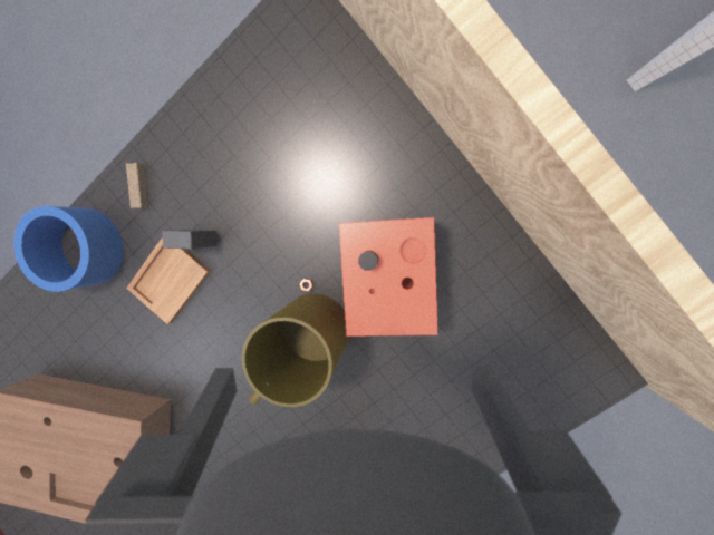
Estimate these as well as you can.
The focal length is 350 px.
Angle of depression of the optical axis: 79 degrees
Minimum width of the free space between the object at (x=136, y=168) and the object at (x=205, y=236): 2 inches
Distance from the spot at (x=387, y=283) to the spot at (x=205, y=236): 9 inches
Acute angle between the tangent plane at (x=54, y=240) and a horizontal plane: 90 degrees
